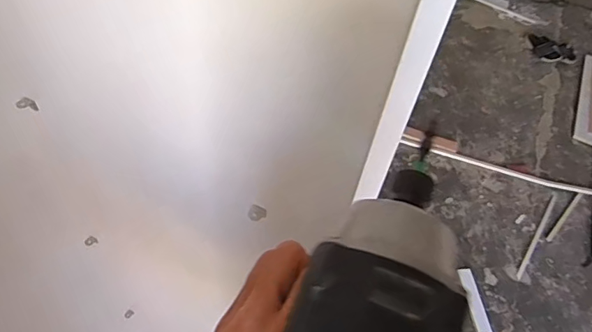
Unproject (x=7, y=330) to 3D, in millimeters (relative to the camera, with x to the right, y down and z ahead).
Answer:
(-706, 402, 1121)

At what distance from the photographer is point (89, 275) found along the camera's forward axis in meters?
1.306

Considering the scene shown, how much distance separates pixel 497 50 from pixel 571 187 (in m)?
0.919

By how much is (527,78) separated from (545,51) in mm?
219

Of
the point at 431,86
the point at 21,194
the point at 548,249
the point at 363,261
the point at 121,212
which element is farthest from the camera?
the point at 431,86

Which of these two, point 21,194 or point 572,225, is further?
point 572,225

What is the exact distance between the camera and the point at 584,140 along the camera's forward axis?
2046 millimetres

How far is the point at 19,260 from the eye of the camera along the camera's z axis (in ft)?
3.818

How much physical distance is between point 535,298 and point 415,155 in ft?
2.326

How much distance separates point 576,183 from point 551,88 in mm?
584

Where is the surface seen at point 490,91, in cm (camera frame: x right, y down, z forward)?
(95.7, -36.6, 225.6)

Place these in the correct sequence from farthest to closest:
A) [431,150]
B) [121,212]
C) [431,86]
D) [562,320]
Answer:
1. [431,86]
2. [431,150]
3. [562,320]
4. [121,212]

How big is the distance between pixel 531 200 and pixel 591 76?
2.996 ft

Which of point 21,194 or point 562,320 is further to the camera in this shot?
point 562,320

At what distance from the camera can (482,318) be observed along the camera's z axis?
5.082ft

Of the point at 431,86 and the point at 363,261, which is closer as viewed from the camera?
the point at 363,261

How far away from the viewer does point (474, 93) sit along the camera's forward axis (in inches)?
88.72

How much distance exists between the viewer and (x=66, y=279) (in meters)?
1.261

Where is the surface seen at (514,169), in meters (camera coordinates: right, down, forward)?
(0.939, 0.013, 1.966)

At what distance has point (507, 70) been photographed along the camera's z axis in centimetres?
236.5

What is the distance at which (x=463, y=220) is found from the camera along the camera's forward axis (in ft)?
5.918

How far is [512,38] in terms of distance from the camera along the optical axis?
2529 millimetres

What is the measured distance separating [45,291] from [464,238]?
4.642ft
